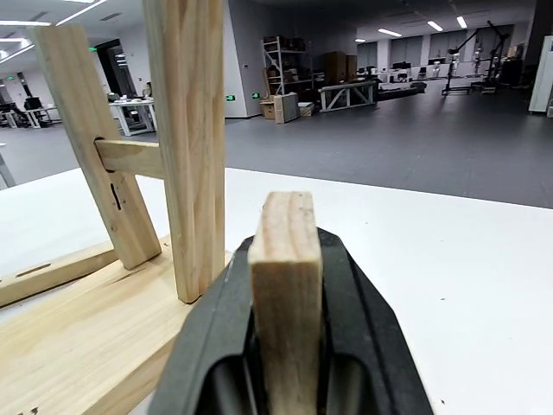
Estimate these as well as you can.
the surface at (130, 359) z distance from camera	17.3 centimetres
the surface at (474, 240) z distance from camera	28.2 centimetres
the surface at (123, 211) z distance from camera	24.8 centimetres
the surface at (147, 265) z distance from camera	26.8 centimetres
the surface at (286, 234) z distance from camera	6.8 centimetres
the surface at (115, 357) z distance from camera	17.5 centimetres
